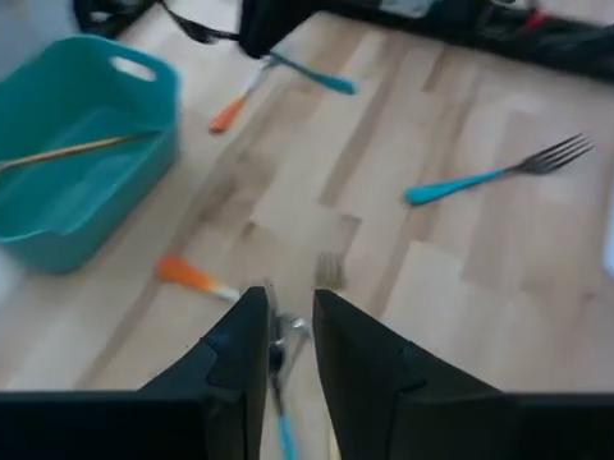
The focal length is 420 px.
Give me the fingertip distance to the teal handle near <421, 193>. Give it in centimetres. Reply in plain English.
The fingertips are 29.8 cm from the teal handle near <421, 193>.
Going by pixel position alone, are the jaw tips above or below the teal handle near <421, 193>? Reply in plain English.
The jaw tips appear below the teal handle near <421, 193> in the image.
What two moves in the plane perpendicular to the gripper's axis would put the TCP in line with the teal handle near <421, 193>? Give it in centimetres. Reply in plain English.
The sideways and vertical offset from the gripper's axis to the teal handle near <421, 193> is 13.9 cm to the right and 3.6 cm down.
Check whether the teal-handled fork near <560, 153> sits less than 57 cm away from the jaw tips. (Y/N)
Y
